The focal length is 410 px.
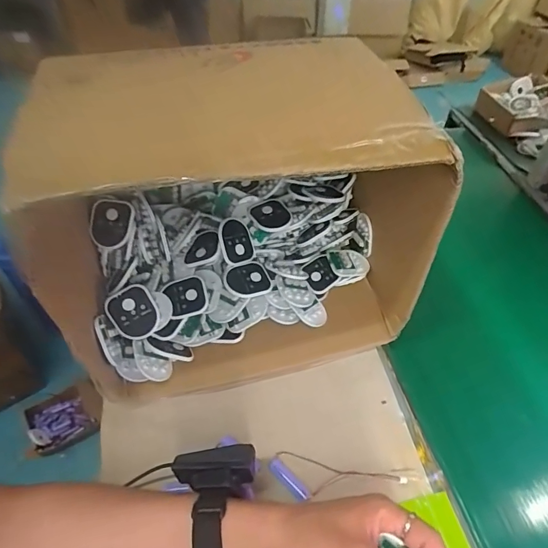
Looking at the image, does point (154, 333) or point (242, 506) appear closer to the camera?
point (242, 506)

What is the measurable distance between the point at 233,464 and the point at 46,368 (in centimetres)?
118.3

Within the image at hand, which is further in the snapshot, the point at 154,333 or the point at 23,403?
the point at 23,403

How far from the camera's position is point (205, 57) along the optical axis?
422mm

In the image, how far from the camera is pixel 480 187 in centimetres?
91.4

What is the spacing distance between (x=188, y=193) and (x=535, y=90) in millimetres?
819

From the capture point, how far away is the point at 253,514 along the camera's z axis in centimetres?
31.6

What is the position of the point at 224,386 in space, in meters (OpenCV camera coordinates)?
(-0.059, 0.136, 0.489)

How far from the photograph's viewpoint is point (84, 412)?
1246 mm

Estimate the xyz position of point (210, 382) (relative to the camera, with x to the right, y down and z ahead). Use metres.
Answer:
(-0.075, 0.131, 0.490)

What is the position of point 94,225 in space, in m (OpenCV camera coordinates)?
(-0.213, -0.056, 0.508)

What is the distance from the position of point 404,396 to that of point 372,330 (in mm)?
89

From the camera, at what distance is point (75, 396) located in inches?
50.39

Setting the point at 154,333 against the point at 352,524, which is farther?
the point at 154,333

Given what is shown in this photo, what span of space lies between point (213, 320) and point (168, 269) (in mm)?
85

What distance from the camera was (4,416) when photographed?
1.243m

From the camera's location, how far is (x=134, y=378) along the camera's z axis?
48.1cm

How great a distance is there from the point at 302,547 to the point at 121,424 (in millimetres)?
268

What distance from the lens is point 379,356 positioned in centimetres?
50.0

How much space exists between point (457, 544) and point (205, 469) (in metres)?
0.246

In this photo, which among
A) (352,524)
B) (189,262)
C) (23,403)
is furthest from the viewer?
(23,403)

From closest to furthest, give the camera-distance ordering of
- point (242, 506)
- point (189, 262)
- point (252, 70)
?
point (242, 506)
point (252, 70)
point (189, 262)

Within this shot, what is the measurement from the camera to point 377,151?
1.032 ft
